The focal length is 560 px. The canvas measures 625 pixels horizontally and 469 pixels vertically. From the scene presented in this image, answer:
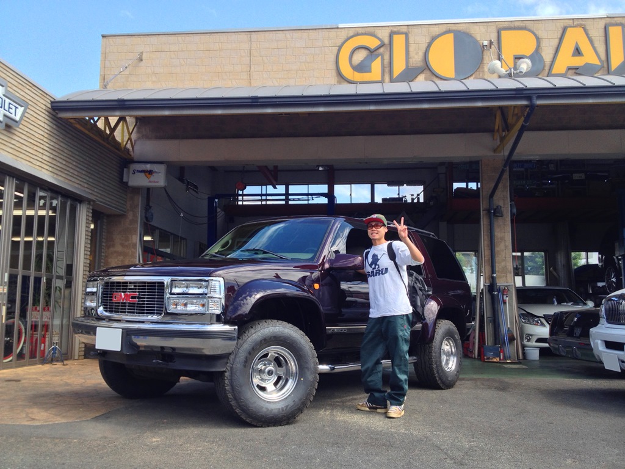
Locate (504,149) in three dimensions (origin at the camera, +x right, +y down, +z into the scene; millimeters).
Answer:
(3710, -1646, 10766)

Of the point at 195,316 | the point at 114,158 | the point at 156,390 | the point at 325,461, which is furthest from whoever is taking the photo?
the point at 114,158

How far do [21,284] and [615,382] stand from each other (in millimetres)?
8565

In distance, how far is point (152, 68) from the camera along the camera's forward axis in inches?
464

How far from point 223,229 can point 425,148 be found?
476 inches

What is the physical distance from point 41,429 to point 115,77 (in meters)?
9.04

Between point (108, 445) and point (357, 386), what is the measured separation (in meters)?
3.42

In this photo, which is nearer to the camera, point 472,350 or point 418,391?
point 418,391

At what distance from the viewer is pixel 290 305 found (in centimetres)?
495

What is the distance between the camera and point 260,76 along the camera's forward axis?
11.7 m

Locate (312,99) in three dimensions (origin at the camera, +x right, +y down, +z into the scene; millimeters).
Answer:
(-5, -2129, 8773)

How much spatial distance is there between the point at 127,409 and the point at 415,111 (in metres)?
8.02

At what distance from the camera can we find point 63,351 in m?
9.48

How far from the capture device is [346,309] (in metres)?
5.24

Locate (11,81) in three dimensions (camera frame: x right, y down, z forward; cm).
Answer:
(-418, -212, 772)

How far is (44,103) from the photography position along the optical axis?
8.51 m

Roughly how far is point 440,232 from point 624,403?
16.1 metres

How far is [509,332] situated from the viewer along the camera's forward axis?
34.2ft

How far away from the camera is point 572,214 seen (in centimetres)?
2027

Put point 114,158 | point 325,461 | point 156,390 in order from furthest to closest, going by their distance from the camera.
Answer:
point 114,158
point 156,390
point 325,461

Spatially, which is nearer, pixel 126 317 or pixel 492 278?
pixel 126 317

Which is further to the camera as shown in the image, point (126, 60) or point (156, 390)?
point (126, 60)

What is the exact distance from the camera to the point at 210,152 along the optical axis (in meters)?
11.3
